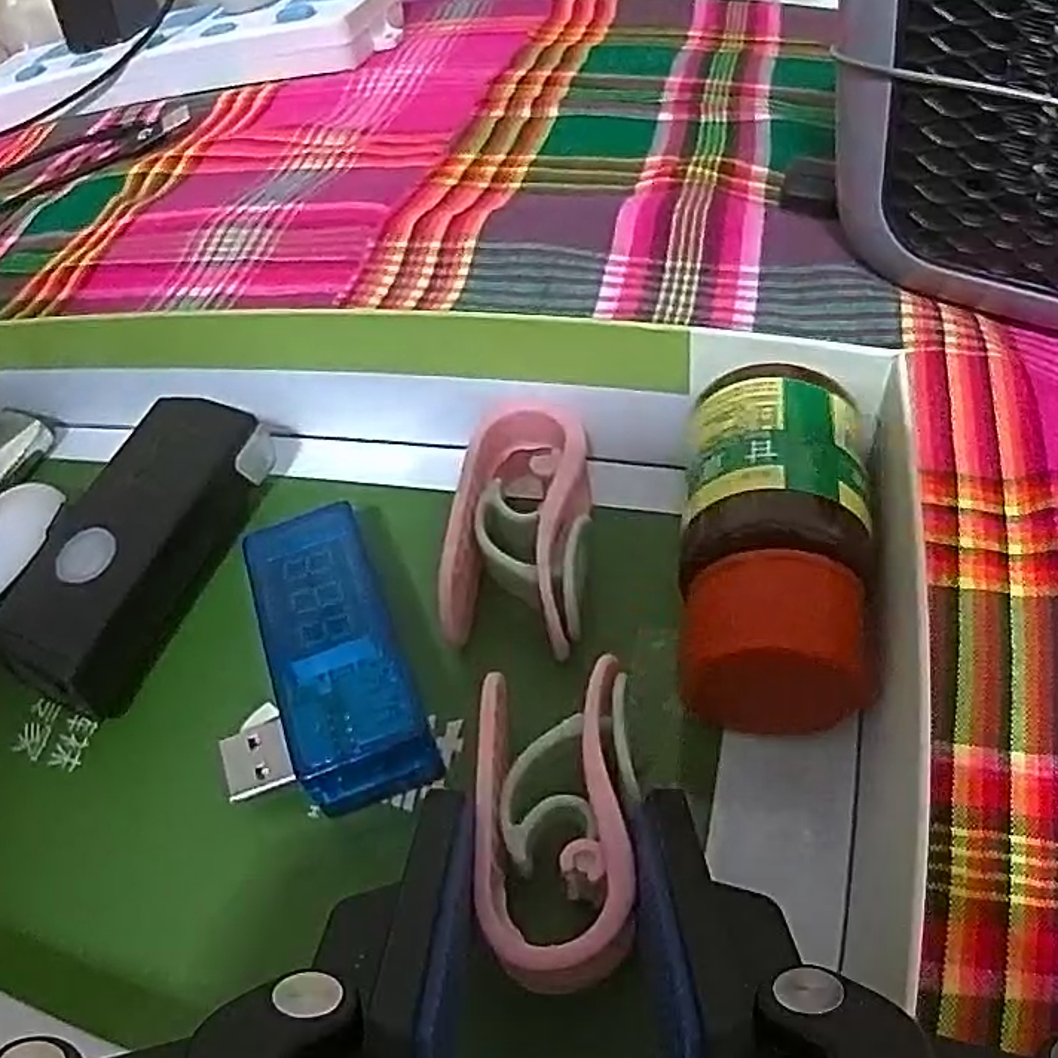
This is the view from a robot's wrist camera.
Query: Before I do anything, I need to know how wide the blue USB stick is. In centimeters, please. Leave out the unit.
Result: 2.1
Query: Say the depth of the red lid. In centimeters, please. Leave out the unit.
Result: 12.2
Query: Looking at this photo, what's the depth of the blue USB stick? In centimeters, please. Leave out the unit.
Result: 14.0
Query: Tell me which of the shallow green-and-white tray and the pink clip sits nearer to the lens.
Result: pink clip
